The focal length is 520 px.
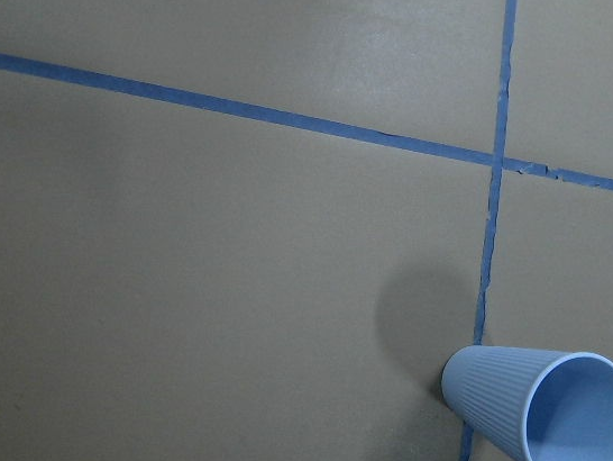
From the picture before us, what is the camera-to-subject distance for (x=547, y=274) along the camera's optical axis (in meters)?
0.430

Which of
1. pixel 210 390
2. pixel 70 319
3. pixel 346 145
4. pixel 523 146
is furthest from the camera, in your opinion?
pixel 523 146

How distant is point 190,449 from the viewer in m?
0.345

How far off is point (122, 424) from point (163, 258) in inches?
4.36

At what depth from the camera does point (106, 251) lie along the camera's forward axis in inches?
13.23

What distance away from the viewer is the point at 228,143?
1.186 feet

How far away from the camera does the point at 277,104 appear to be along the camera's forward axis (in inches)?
14.67

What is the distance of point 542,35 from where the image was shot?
17.29 inches

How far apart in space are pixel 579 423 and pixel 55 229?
0.364 metres

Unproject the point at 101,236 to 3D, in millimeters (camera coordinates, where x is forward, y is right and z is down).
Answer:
(336, -133, 4)

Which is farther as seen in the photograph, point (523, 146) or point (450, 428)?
point (523, 146)

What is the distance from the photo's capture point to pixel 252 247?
0.363 m

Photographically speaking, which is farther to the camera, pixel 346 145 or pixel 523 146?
pixel 523 146

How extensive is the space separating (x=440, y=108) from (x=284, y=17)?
0.137 meters

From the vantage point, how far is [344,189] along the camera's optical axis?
1.260 feet

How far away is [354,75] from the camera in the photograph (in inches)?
15.37

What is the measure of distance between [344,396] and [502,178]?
0.695 feet

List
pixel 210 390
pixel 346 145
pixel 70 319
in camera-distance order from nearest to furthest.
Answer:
pixel 70 319 → pixel 210 390 → pixel 346 145

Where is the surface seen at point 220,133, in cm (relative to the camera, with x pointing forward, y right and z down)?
(36.0, -5.9, -6.7)

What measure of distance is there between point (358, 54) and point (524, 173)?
16.6 cm

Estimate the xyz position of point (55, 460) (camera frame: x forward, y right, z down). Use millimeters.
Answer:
(321, -158, 145)

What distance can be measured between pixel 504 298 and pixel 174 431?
268mm

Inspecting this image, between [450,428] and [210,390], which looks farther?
[450,428]
